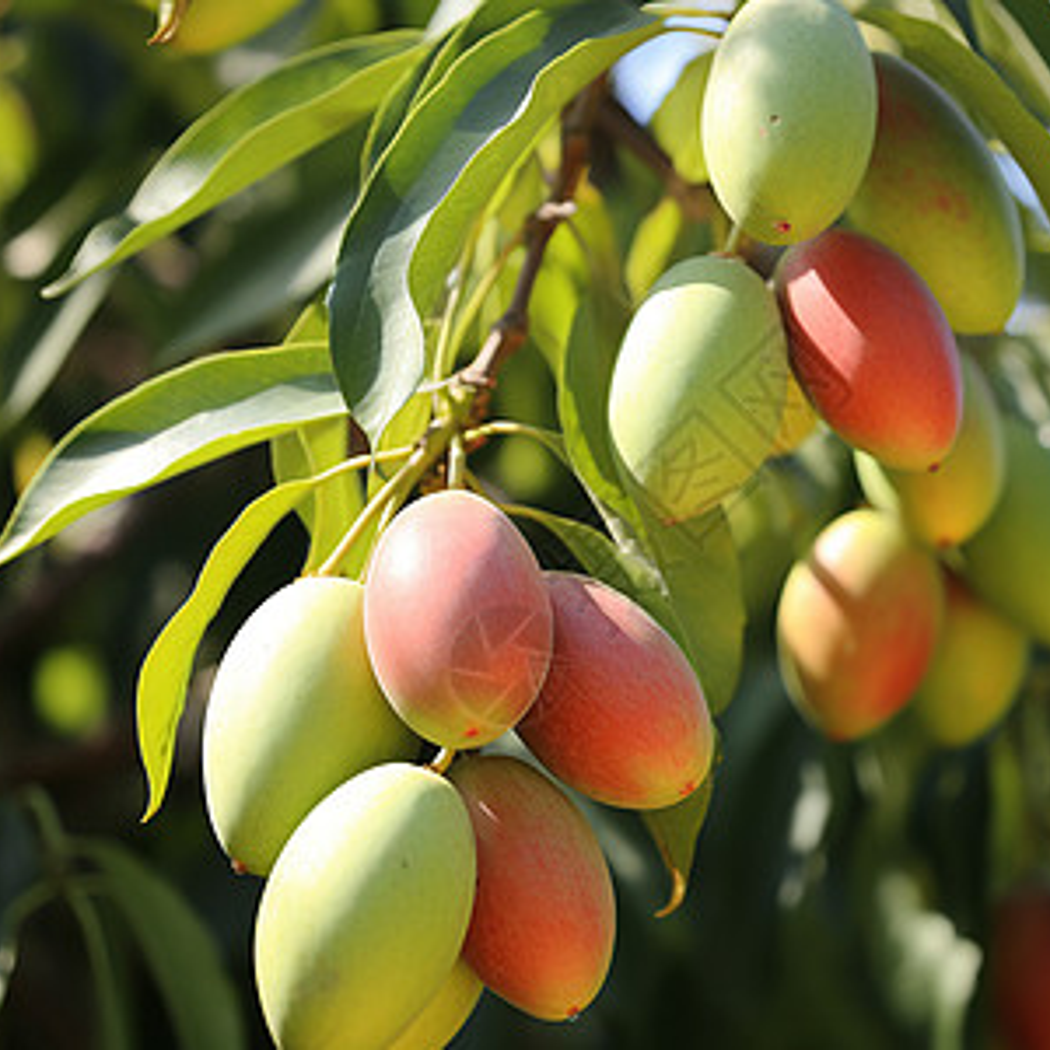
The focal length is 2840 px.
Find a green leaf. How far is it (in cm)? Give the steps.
Pixel: (253, 141)
Endpoints: (47, 292), (418, 33)
Size in pixels = √((418 − 47)² + (292 − 33)²) = 452 px
Actual size ≈ 14.9 cm
Distance = focal length × actual size / size in pixels = 2840 × 14.9 / 452 = 93.6 cm
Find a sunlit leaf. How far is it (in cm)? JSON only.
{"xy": [169, 435], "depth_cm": 86.3}
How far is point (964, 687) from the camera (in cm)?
107.6
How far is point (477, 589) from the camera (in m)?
0.742
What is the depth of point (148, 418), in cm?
87.1
